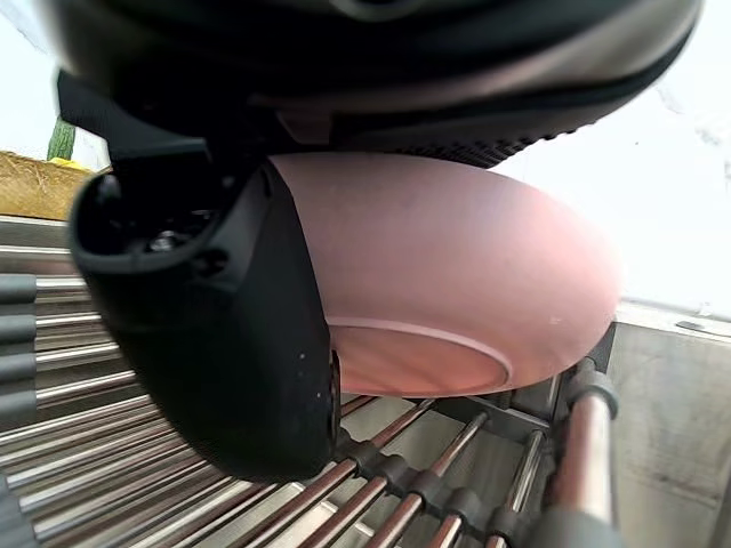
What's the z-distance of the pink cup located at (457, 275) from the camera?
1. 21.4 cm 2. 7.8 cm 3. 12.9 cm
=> 2
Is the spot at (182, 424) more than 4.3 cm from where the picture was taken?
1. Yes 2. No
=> 1
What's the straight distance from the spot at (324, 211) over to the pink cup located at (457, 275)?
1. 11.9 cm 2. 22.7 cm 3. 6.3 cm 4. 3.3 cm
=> 4
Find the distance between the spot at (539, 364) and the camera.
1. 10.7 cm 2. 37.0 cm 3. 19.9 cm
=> 1
